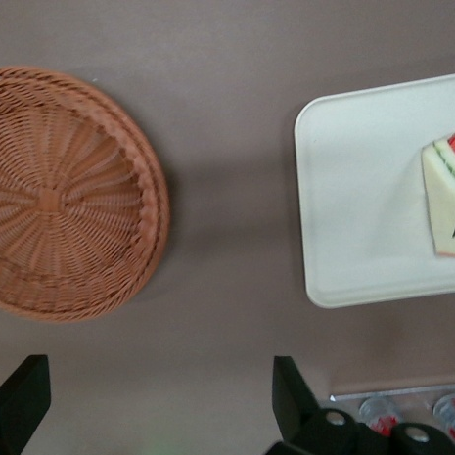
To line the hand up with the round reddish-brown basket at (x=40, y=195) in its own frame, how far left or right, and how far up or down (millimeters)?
To center the round reddish-brown basket at (x=40, y=195) on the tool axis, the gripper moves 171 mm to the left and 56 mm up.
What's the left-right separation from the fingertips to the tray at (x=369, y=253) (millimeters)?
241 mm to the right to line up with the tray at (x=369, y=253).
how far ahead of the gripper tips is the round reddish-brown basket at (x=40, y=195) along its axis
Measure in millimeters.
Still 311 mm.
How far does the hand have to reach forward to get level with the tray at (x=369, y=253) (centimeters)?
32 cm.
